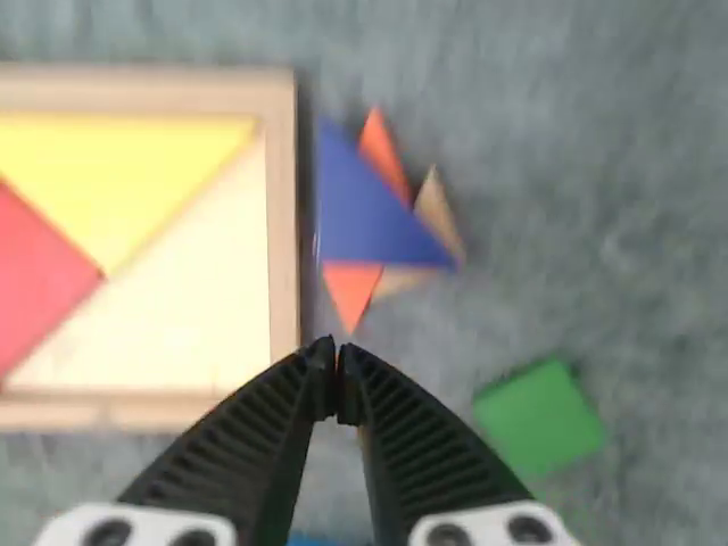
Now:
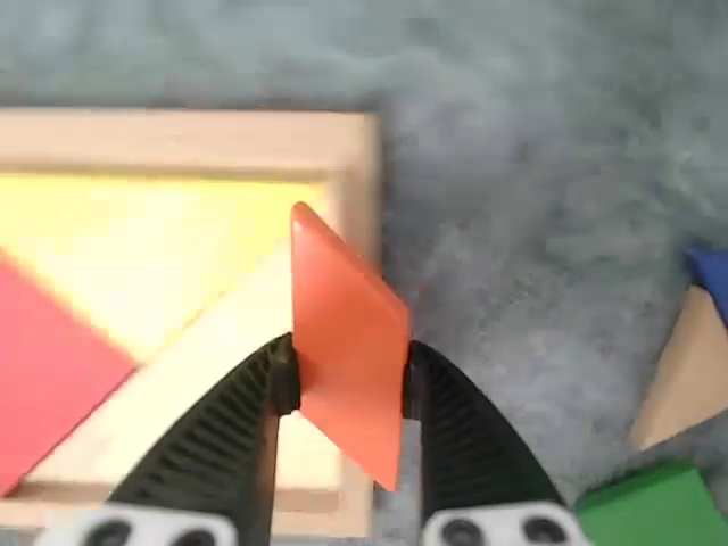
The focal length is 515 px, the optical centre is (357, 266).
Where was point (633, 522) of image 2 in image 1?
[517, 411]
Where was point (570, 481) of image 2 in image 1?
[468, 383]
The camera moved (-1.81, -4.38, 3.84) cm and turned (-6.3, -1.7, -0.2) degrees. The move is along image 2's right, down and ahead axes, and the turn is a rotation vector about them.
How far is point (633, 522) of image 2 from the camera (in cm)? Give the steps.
Same point in image 1: (517, 411)
Lens distortion: small
Without the rotation = (517, 411) rotated by (6.3, 1.7, 0.2) degrees = (529, 353)
Parallax in y = 353 - 522 = -169 px
Pixels from centre = 353 - 266 = 87 px
Depth = (focal length * move down - pixels from centre * move ahead) / parallax = (515 * (-4.38) - 87 * 3.84) / (-169) = (-2255.7 - 334.08) / (-169) = -2589.78 / (-169) = 15.3 cm
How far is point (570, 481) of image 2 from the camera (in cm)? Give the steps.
Same point in image 1: (468, 383)
Lens distortion: small
Without the rotation = (468, 383) rotated by (6.3, 1.7, 0.2) degrees = (482, 326)
Parallax in y = 326 - 481 = -155 px
Pixels from centre = 326 - 266 = 60 px
Depth = (focal length * move down - pixels from centre * move ahead) / parallax = (515 * (-4.38) - 60 * 3.84) / (-155) = (-2255.7 - 230.4) / (-155) = -2486.1 / (-155) = 16.0 cm
